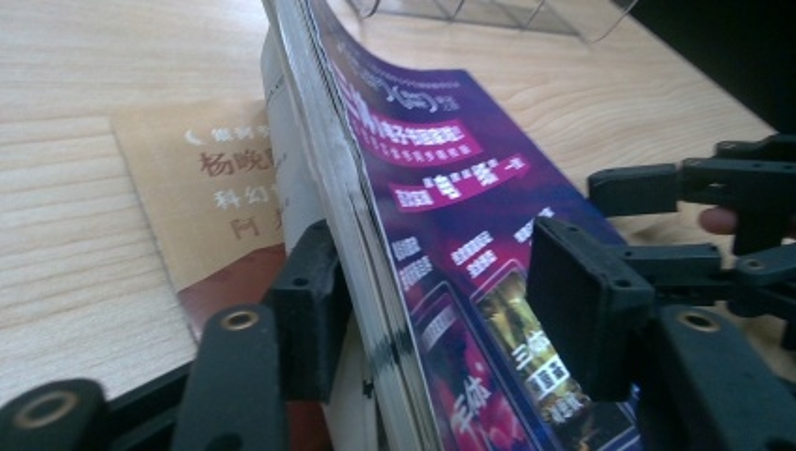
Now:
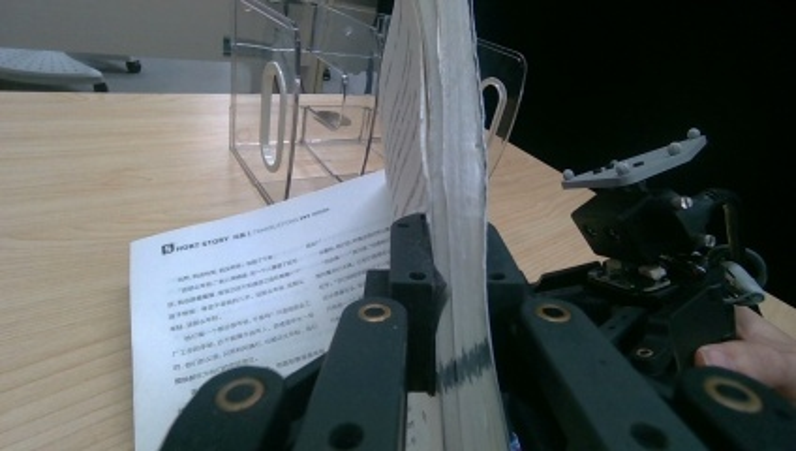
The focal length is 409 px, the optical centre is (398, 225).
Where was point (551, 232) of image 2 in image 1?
[669, 113]
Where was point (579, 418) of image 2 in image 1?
on the gripper
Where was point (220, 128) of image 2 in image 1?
out of view
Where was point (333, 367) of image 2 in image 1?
on the gripper
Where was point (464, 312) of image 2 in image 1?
moved
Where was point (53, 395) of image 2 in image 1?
[98, 161]
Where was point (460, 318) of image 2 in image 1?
moved
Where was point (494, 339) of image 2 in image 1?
on the gripper
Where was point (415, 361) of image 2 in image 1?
on the gripper
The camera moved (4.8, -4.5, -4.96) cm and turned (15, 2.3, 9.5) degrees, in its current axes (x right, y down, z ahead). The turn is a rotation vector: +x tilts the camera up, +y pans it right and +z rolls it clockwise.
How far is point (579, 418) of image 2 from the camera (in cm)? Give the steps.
Match in image 1: it moves with the camera, so can't triangulate
Depth by eye: about 5.1 cm
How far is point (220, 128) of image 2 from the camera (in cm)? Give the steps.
Match in image 1: out of view, so can't triangulate
Depth by eye: about 42.7 cm
